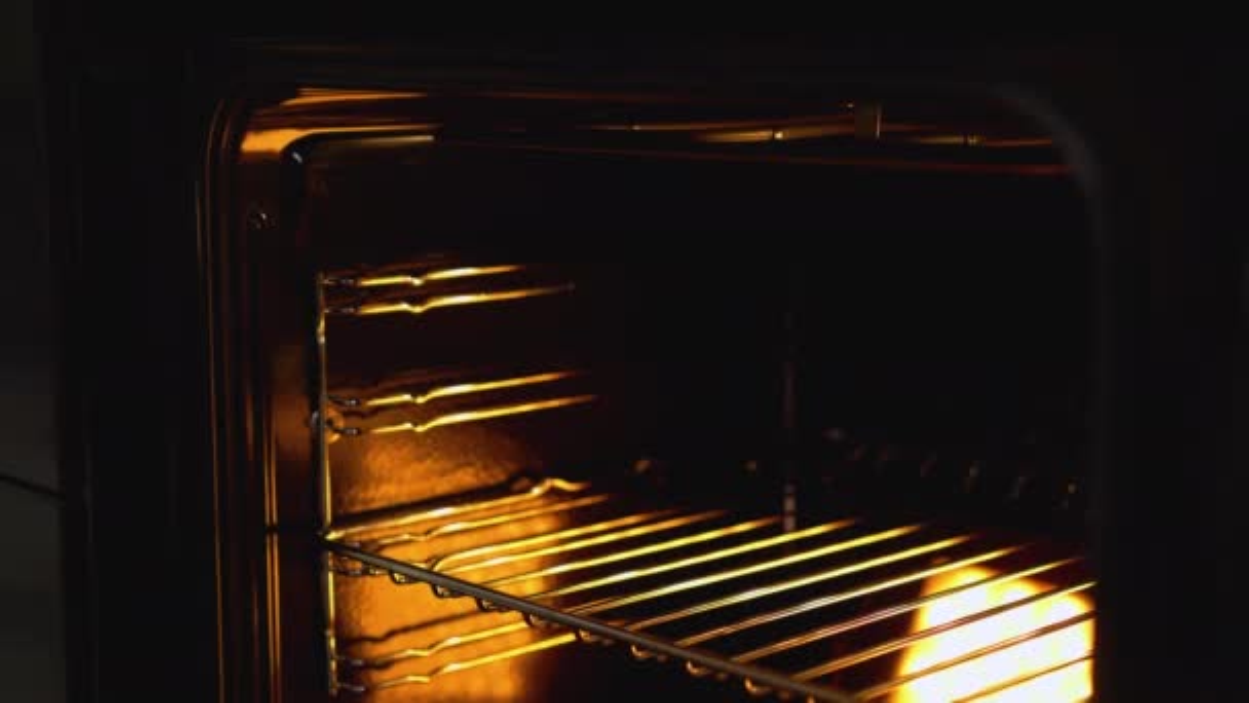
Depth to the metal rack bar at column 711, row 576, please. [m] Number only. 1.78
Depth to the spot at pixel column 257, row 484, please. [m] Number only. 1.68
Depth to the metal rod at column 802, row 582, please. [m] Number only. 1.74
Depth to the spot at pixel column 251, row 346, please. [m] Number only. 1.66
